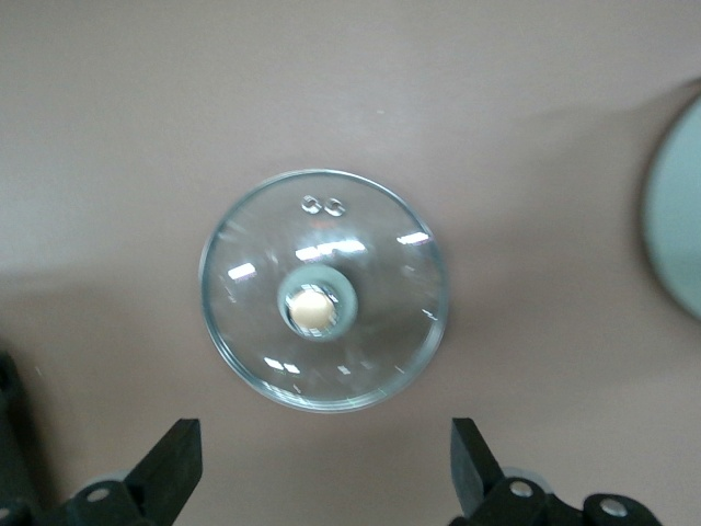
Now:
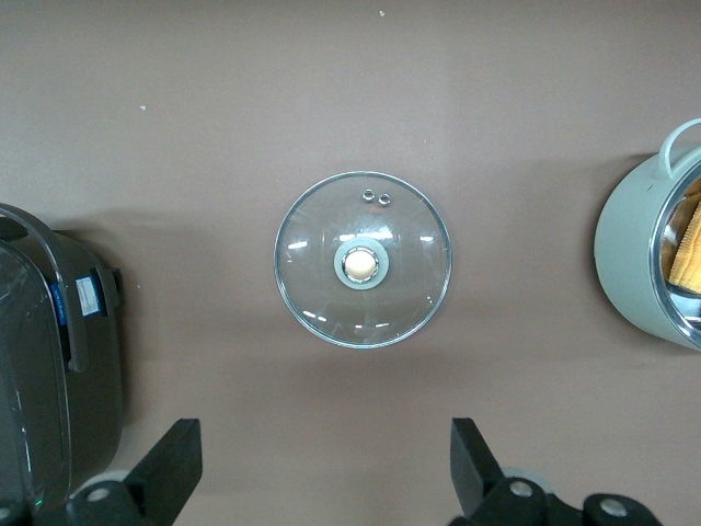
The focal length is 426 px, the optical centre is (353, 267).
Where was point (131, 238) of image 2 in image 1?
[13, 310]
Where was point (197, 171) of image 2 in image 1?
[76, 208]
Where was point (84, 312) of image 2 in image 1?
out of view
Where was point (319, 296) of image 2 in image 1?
[272, 349]
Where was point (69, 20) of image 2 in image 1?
out of view
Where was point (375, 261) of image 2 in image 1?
[332, 301]
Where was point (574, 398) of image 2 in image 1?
[639, 431]
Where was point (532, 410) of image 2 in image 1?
[584, 453]
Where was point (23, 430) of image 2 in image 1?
out of view
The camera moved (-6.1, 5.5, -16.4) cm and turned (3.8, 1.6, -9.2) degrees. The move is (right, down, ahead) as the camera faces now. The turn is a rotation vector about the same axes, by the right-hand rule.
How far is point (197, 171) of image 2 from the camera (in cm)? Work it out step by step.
In image 1: (76, 208)
Lens distortion: small
Without the rotation = (76, 208) rotated by (-3.8, -1.6, 9.2) degrees = (73, 191)
Disparity in x = 73 - 197 = -124 px
Pixels from centre = 73 - 353 = -280 px
Depth = (focal length * move right - pixels from centre * move ahead) / disparity = (426 * (-6.1) - (-280) * (-16.4)) / (-124) = (-2598.6 - 4592) / (-124) = -7190.6 / (-124) = 58.0 cm
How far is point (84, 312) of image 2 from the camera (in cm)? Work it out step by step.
In image 1: out of view, so can't triangulate
Depth: about 47.4 cm
